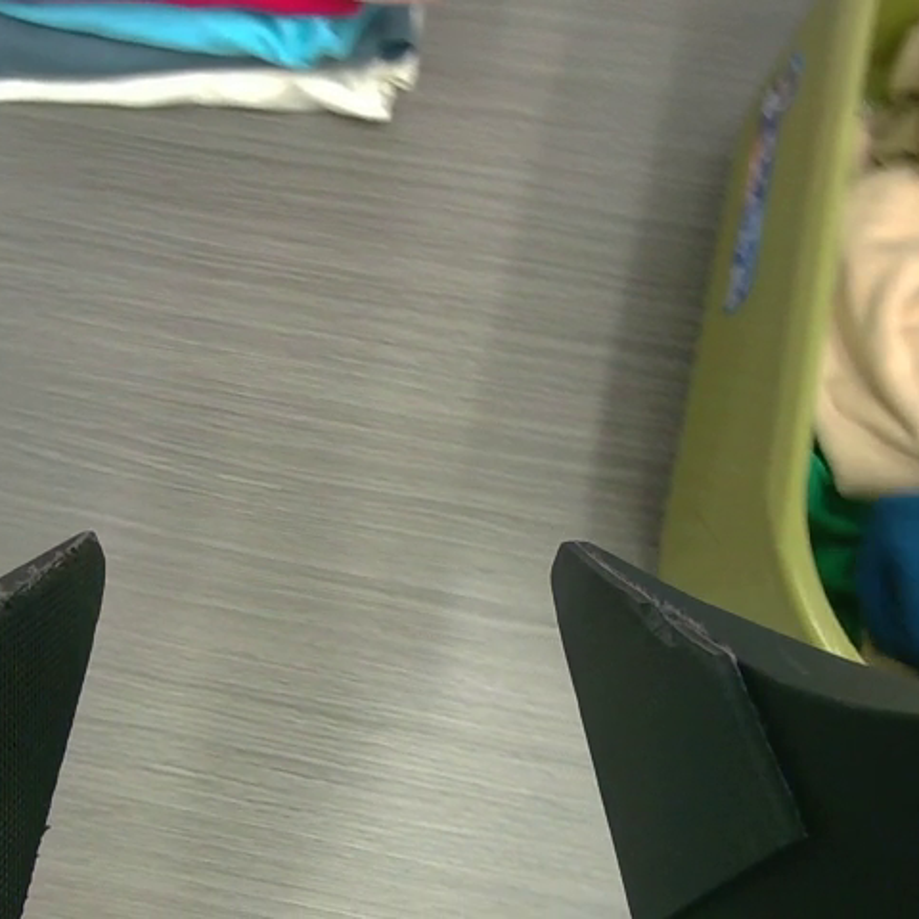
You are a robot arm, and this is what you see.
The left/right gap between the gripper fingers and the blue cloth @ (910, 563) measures 223 mm to the right.
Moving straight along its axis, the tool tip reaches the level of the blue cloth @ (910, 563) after 73 mm.
